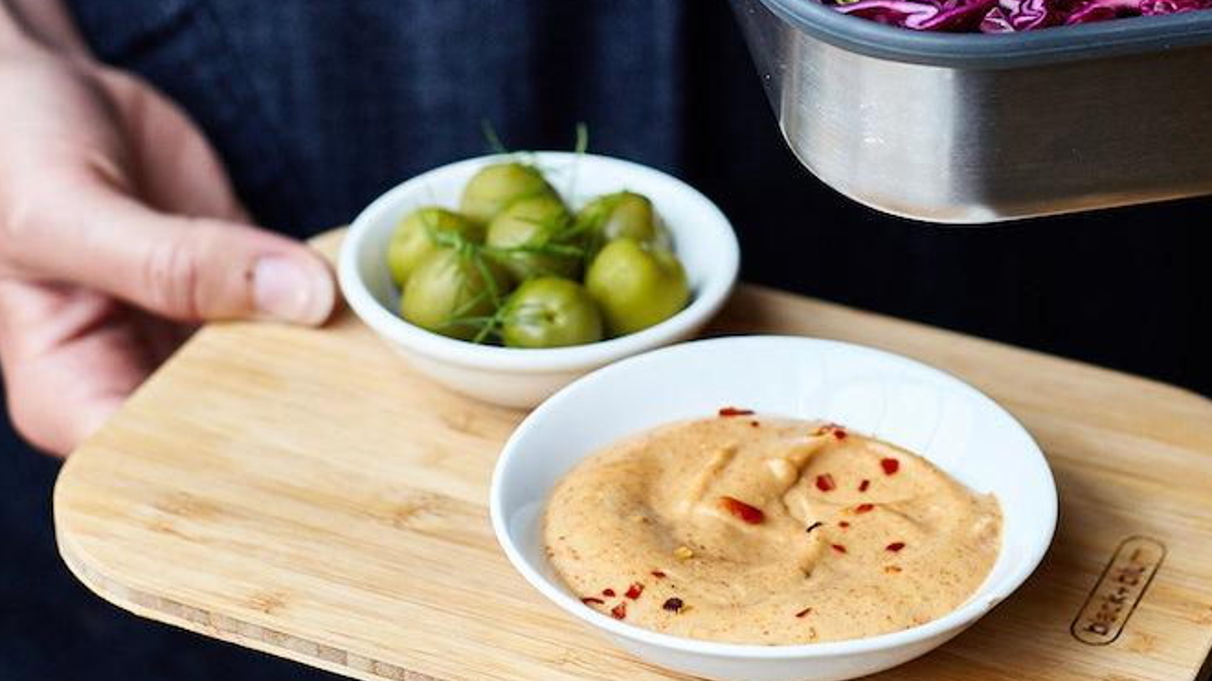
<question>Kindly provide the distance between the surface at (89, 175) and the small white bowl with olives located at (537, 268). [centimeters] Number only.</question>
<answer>11.5</answer>
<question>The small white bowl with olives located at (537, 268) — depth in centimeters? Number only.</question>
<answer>71.0</answer>
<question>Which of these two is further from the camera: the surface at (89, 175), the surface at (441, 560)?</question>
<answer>surface at (89, 175)</answer>
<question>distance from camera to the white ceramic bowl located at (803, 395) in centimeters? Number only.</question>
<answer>68.0</answer>
